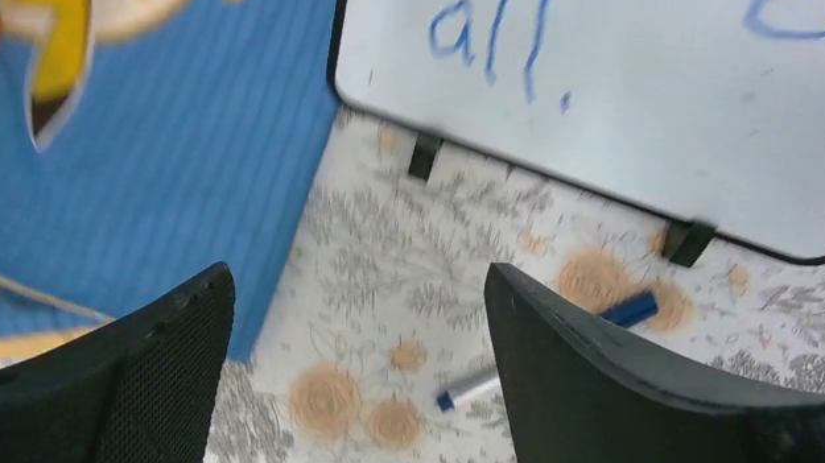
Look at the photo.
how much left or right till im lined up with the board at pixel (618,82)
Answer:
Roughly 12.6 cm to the right.
At which pixel can you see a blue-capped white marker, and how far away, in centimeters?
Answer:
(475,387), 32.7 cm
